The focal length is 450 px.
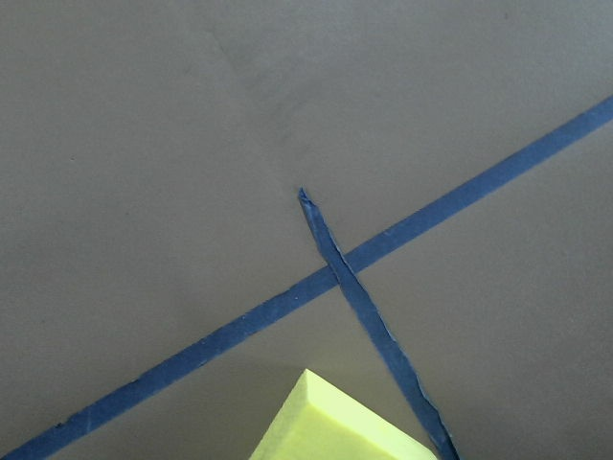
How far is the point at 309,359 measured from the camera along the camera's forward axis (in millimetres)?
193

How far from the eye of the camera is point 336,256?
0.654ft

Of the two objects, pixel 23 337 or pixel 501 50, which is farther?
pixel 501 50

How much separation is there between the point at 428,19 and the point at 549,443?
202 millimetres

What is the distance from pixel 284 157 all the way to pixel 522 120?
0.11m

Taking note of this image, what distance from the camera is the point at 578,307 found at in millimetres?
200

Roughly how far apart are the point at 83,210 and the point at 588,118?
0.782 feet

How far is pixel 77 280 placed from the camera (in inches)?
7.66

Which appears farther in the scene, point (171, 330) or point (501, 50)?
point (501, 50)

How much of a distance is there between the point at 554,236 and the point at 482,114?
0.07 meters

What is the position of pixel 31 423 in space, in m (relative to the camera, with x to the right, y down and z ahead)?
(-0.116, 0.080, 0.186)

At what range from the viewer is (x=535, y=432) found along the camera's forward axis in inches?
7.58

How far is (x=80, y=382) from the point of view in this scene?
0.19 meters

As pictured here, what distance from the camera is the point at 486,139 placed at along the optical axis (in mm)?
209

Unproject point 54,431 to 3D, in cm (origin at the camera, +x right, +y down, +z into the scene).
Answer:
(-10.6, 8.4, 18.6)

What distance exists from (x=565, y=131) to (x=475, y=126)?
0.04 m

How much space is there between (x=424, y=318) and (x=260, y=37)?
0.497 ft

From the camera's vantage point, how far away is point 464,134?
0.686ft

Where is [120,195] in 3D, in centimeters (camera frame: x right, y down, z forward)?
(-8.4, -1.6, 20.0)

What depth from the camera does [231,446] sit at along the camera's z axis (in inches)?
7.38
